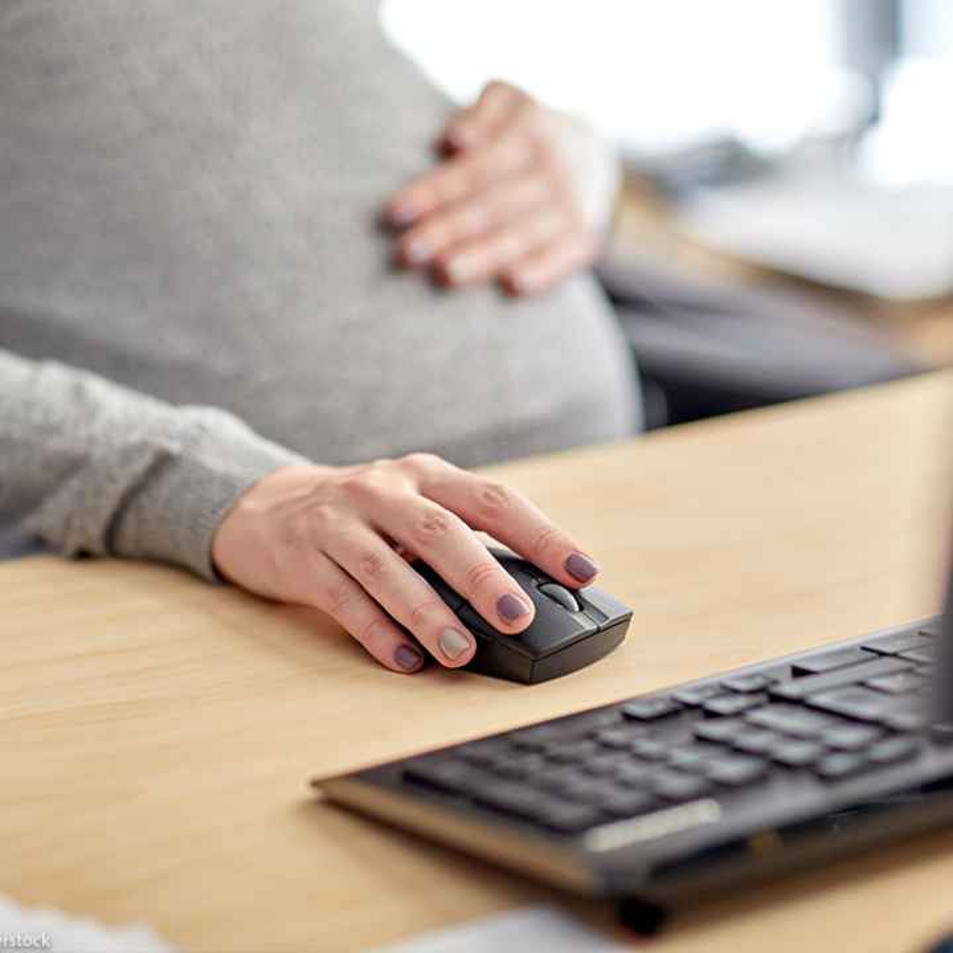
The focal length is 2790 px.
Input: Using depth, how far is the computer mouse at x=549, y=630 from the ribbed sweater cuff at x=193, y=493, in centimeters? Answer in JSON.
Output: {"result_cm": 22.1}
